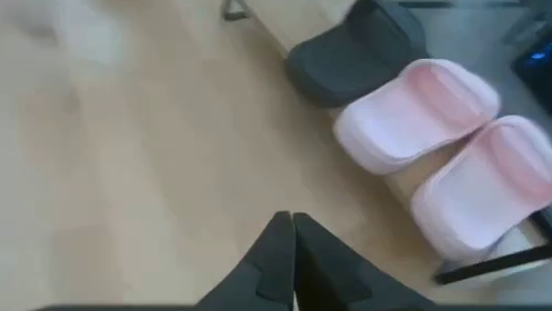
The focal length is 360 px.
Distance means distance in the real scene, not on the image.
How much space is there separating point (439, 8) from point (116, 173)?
2.636 metres

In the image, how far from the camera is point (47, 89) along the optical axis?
327 millimetres

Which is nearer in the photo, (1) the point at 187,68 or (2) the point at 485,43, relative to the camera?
(1) the point at 187,68

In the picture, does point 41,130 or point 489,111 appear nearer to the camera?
point 41,130

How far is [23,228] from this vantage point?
260 mm

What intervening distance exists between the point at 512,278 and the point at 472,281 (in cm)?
3.5

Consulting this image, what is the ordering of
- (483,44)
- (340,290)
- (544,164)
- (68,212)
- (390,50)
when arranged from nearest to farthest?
1. (340,290)
2. (68,212)
3. (544,164)
4. (390,50)
5. (483,44)

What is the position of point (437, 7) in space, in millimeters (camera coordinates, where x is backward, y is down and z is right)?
(-2441, -974, 1058)

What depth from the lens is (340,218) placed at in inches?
14.43

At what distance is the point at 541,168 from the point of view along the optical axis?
358 millimetres

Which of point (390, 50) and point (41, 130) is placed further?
point (390, 50)

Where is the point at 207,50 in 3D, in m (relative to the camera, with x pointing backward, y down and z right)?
(-0.427, -0.123, -0.081)

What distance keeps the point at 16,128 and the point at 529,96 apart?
2.605 m

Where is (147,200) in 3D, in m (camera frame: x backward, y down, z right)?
(-0.306, 0.039, -0.111)

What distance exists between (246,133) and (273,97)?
0.068 metres

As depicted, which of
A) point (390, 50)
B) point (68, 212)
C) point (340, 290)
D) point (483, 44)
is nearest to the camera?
point (340, 290)

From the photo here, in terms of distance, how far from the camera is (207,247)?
303mm

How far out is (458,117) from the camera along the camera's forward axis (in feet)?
1.282

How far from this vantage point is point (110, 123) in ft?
1.090

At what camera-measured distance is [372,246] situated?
36.3 centimetres

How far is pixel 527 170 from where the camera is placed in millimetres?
367

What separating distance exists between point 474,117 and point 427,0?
2.401m

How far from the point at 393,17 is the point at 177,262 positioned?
1.134 feet
